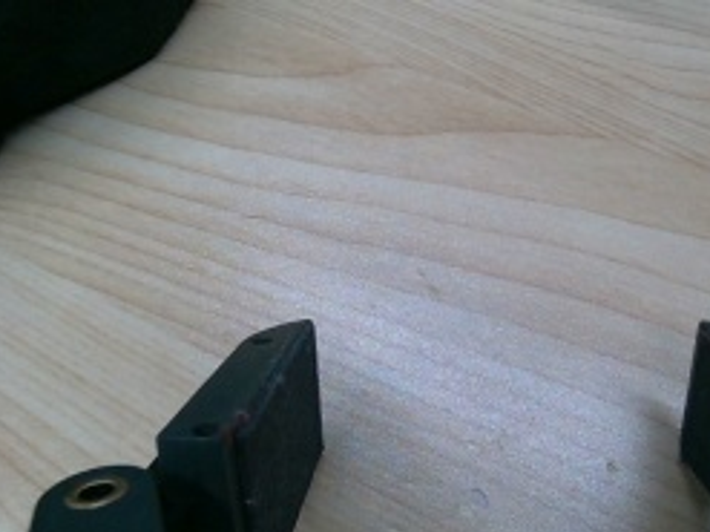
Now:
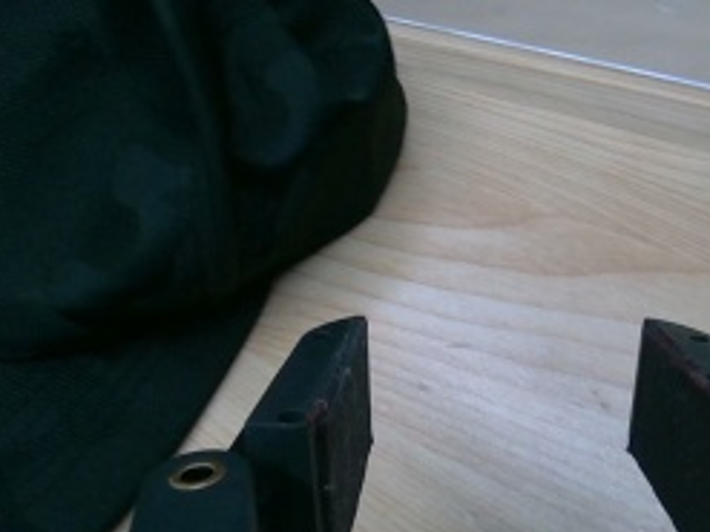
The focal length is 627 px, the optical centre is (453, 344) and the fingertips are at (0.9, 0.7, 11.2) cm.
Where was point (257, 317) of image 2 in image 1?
out of view
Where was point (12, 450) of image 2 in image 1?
out of view
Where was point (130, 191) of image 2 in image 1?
out of view
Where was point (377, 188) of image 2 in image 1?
[165, 28]
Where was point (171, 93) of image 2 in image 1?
out of view
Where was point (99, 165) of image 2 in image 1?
out of view
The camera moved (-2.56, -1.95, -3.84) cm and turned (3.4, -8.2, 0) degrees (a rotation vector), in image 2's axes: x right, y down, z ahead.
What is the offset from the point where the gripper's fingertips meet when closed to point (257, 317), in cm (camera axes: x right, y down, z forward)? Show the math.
Same point in image 1: out of view, so can't triangulate
Estimated depth ≈ 19.1 cm
Right of the camera = (x - centre x) * depth / focal length = (257 - 453) * 19.1 / 627 = -6.0 cm
Down from the camera = (y - centre y) * depth / focal length = (317 - 344) * 19.1 / 627 = -0.8 cm
Offset = (right, down, depth) - fingertips = (-6.0, -0.8, 19.1) - (0.9, 0.7, 11.2) = (-6.9, -1.5, 7.9) cm
Between the fingers? no
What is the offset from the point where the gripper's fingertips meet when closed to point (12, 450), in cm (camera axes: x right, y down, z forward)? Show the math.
Same point in image 1: out of view, so can't triangulate
Estimated depth ≈ 16.2 cm
Right of the camera = (x - centre x) * depth / focal length = (12 - 453) * 16.2 / 627 = -11.4 cm
Down from the camera = (y - centre y) * depth / focal length = (450 - 344) * 16.2 / 627 = 2.7 cm
Offset = (right, down, depth) - fingertips = (-11.4, 2.7, 16.2) - (0.9, 0.7, 11.2) = (-12.3, 2.0, 5.0) cm
Between the fingers? no
